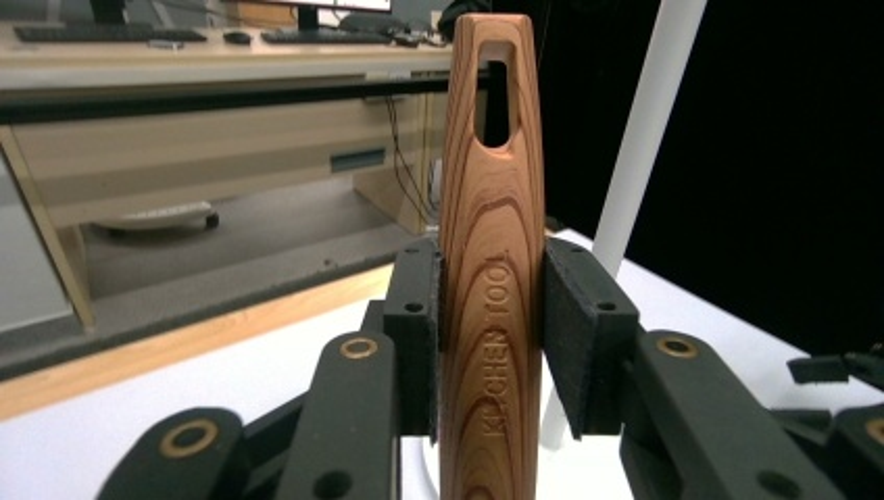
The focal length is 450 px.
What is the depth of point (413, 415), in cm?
7.8
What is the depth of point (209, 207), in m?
1.83
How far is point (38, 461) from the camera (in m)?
0.33
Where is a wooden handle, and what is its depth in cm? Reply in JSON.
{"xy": [493, 182], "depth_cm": 9.1}
